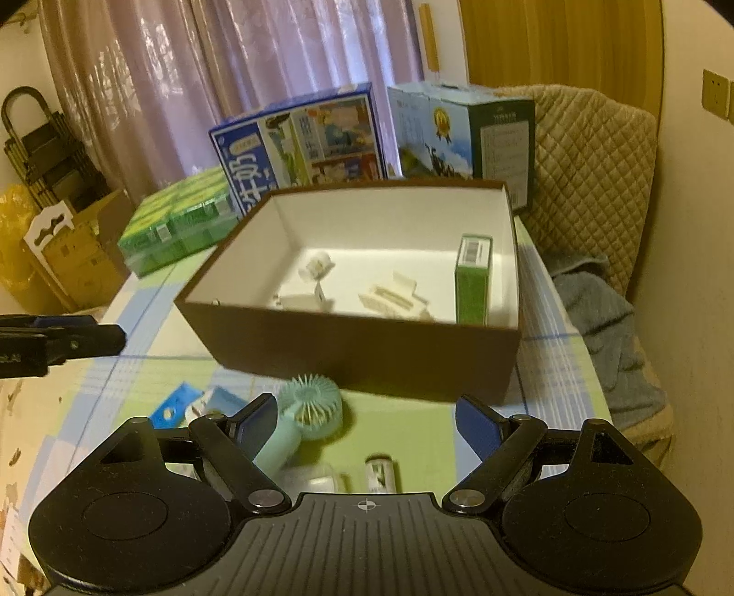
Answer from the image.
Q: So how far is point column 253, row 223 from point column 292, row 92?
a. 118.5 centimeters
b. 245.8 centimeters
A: a
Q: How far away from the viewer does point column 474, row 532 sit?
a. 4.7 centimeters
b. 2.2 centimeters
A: a
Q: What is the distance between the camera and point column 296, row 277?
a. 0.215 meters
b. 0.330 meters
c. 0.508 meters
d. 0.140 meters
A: c
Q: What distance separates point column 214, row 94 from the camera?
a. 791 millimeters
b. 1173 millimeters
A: b
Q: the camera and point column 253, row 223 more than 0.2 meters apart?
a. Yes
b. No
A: a
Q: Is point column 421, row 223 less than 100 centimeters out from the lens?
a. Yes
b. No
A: a
